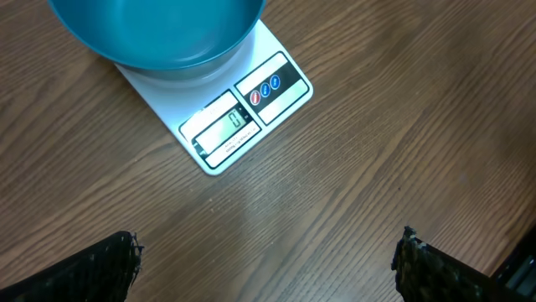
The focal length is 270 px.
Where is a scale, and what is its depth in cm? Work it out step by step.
Pixel: (220, 109)
Opposite edges: (164, 123), (271, 33)
Apparent span = sqrt((271 - 164)**2 + (123 - 33)**2) = 140 px
Physical span ~ 15.1 cm
Distance from the camera = focal length * physical span / apparent span = 270 * 15.1 / 140 = 29.1 cm
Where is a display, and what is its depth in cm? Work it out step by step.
Pixel: (229, 124)
Opposite edges: (202, 146), (240, 114)
Apparent span = sqrt((240 - 202)**2 + (146 - 114)**2) = 50 px
Physical span ~ 5.2 cm
Distance from the camera = focal length * physical span / apparent span = 270 * 5.2 / 50 = 28.1 cm
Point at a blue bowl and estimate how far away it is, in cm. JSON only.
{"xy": [155, 34], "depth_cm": 26.3}
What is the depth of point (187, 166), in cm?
28.8
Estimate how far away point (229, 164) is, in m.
0.281
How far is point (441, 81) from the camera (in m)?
0.354
